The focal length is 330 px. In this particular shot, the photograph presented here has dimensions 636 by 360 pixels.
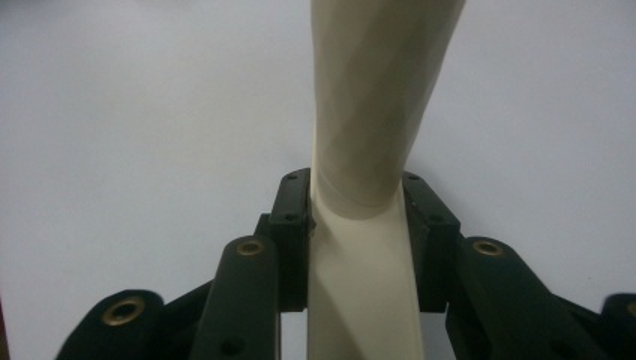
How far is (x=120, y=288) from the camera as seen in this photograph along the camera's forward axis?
17.4cm

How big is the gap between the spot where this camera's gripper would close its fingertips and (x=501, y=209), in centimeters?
12.2

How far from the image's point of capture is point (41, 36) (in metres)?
0.283

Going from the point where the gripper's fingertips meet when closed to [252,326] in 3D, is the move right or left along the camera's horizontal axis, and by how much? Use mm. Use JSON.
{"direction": "left", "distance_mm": 19}

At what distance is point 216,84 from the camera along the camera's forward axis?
0.802 ft

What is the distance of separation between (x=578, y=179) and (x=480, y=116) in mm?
68

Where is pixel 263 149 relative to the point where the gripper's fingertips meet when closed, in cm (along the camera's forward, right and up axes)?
(10.1, -4.4, 2.6)

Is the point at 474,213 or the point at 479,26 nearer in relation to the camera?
the point at 474,213

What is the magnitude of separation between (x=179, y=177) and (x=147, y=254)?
50mm

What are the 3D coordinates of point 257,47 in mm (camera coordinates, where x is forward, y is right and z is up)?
(263, -49, 107)

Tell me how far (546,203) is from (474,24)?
0.529ft

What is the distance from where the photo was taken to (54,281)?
6.99 inches

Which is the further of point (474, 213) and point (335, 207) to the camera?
point (474, 213)

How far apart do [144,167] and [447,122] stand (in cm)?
20.2

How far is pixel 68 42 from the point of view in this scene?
0.277m

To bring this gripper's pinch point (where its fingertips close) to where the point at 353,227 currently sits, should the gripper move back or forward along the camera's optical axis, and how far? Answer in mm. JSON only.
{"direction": "back", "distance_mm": 27}

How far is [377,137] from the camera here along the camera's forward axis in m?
0.066

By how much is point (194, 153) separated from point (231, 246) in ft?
0.516

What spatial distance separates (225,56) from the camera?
0.259 m

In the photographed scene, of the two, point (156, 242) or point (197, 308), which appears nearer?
point (197, 308)

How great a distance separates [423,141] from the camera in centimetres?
21.1

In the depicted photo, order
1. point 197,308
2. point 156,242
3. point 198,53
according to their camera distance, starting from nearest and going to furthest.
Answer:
point 197,308
point 156,242
point 198,53

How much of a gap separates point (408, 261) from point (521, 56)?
24.2cm

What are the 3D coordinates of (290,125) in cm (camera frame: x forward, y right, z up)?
(22.2, -1.9, 3.7)

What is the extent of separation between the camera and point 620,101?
0.221m

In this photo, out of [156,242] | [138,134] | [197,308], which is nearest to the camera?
[197,308]

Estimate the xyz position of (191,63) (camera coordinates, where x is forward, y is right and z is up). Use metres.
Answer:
(0.257, -0.100, 0.092)
